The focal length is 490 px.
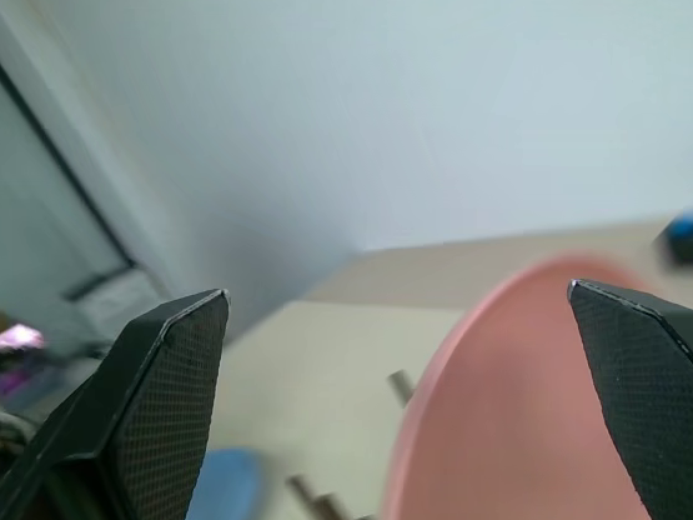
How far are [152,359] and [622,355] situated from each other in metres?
0.075

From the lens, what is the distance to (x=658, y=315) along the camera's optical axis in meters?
0.073

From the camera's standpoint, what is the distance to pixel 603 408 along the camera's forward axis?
8.9 centimetres

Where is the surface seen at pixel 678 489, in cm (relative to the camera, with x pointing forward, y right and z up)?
(6.7, 4.7, -3.3)

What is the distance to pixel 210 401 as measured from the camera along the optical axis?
0.288ft

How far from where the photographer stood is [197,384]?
0.262 feet

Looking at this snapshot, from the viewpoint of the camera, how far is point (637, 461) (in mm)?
78

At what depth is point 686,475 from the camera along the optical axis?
0.066 meters

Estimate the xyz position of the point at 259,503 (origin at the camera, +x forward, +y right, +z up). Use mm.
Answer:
(459, -82, -229)

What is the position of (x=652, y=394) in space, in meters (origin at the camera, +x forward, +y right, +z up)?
(0.073, 0.047, -0.021)

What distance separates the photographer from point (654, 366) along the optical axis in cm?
7.2

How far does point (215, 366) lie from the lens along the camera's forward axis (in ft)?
0.297

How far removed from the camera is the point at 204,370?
0.275ft
